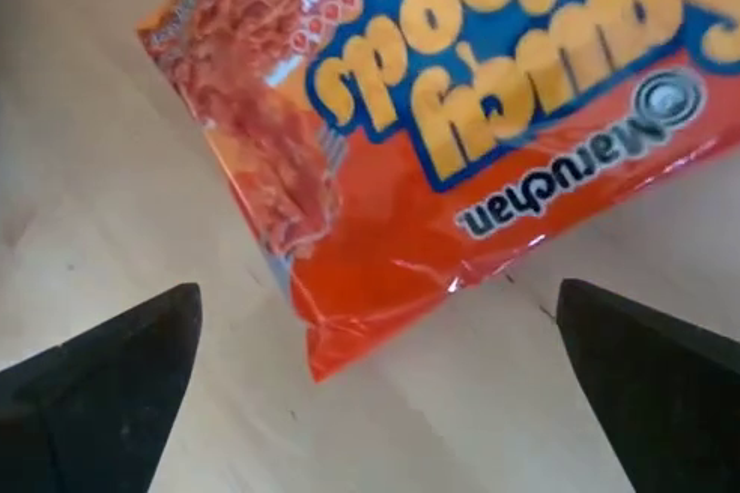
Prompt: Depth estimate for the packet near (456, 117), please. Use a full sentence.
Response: The packet near (456, 117) has a depth from the camera of 0.106m.

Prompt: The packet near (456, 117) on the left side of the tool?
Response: No.

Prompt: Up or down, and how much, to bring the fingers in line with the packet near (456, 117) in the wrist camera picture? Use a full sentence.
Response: In tool coordinates, the vertical delta from the gripper's pointing axis to the packet near (456, 117) is 0.040m up.

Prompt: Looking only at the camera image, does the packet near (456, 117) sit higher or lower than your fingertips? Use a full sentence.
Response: In the camera image, the packet near (456, 117) appears higher than the fingertips.

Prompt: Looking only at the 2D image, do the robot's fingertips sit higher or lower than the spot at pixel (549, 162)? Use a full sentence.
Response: In the 2D image, the robot's fingertips appear lower than the spot at pixel (549, 162).

